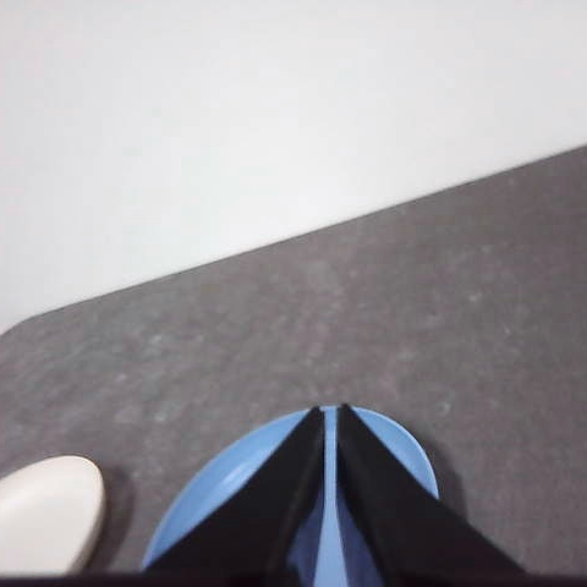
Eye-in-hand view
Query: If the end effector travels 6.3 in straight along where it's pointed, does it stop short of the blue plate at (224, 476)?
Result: Yes
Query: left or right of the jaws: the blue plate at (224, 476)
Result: From what I can see, left.
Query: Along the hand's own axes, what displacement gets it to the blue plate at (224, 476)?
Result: It's 3.1 in to the left, 8.2 in down and 9.2 in forward.
